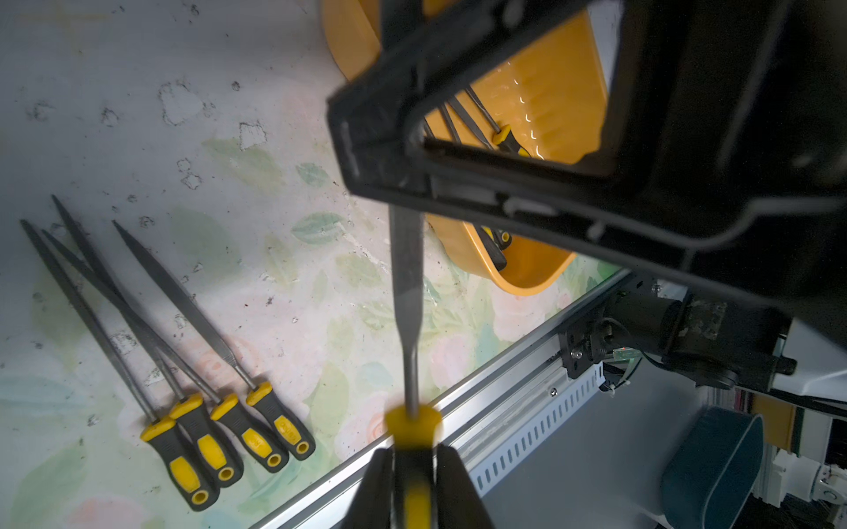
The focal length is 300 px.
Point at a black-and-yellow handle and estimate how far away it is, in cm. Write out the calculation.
Position in the image: (260, 443)
Opposite edges: (220, 403), (282, 467)
Size in pixels = √((282 − 220)² + (467 − 403)²) = 89 px
Real size ≈ 5.9 cm
Depth = focal length × real size ÷ size in pixels = 300 × 5.9 ÷ 89 = 19.9 cm
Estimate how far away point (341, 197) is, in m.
0.207
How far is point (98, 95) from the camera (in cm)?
14.5
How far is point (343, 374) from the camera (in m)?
0.227
